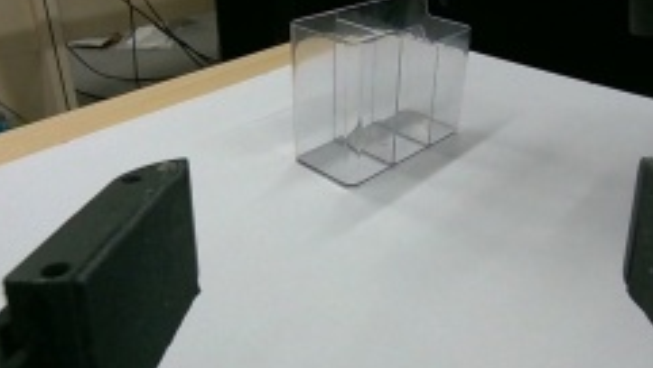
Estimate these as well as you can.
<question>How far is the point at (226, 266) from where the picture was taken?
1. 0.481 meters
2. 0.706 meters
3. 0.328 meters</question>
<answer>3. 0.328 meters</answer>
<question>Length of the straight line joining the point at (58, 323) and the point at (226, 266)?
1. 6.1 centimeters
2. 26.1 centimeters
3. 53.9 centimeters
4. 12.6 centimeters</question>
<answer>2. 26.1 centimeters</answer>
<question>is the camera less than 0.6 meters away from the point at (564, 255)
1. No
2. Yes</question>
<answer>2. Yes</answer>
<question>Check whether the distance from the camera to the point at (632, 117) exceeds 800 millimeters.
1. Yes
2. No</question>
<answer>2. No</answer>
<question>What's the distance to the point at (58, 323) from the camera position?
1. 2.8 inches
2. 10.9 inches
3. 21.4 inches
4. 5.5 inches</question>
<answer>1. 2.8 inches</answer>
